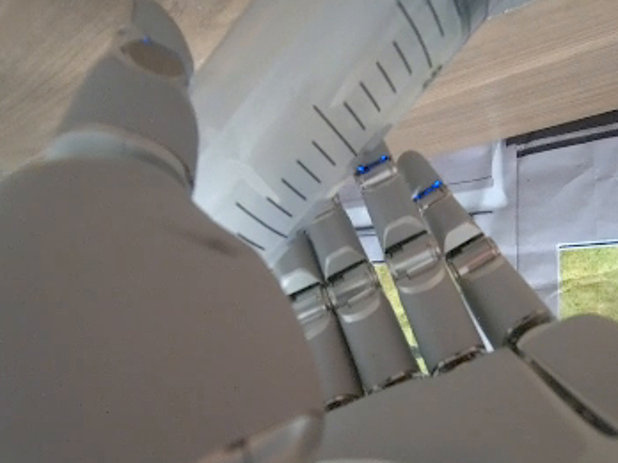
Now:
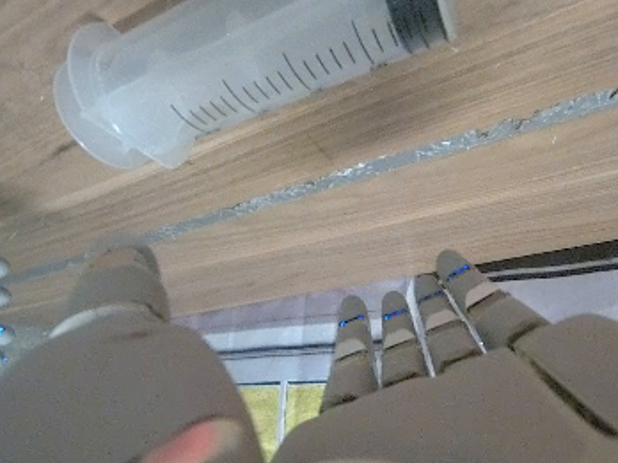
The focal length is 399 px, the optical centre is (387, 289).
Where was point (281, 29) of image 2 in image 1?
out of view
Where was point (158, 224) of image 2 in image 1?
hidden
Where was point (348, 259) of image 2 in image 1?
[434, 128]
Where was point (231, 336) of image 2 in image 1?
hidden
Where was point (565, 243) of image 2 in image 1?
out of view
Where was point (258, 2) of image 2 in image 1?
out of view
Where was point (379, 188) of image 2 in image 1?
[486, 39]
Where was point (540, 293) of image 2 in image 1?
out of view
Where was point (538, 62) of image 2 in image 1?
out of view
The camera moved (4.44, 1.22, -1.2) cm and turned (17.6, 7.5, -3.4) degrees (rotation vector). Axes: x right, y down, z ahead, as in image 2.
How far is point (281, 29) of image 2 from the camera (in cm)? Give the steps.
In image 1: out of view, so can't triangulate
Estimated depth ~ 14.8 cm
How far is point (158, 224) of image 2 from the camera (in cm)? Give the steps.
In image 1: hidden, so can't triangulate
Estimated depth ~ 38.3 cm
